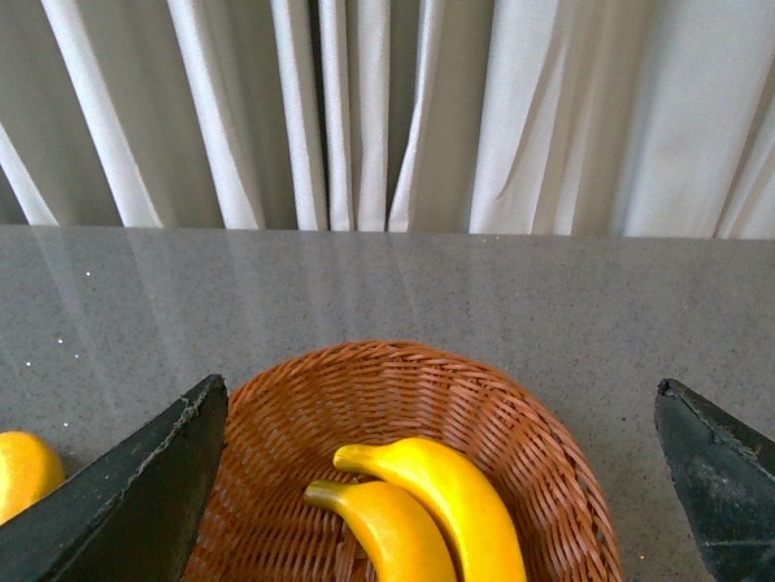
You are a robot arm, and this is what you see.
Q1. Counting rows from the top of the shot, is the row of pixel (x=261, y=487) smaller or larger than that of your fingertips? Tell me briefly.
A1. The row number is larger for pixel (x=261, y=487).

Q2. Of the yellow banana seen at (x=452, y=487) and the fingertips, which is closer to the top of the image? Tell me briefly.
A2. The fingertips are closer to the top edge than the yellow banana seen at (x=452, y=487).

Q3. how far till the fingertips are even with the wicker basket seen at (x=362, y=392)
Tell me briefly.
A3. 198 mm.

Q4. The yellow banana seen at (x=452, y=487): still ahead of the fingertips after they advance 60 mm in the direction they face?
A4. Yes

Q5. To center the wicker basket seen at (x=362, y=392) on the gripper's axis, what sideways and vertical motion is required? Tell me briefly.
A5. Go 34 mm left and 183 mm down.

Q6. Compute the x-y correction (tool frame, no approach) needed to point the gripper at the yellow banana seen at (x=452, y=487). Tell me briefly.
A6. That's 21 mm right and 171 mm down.

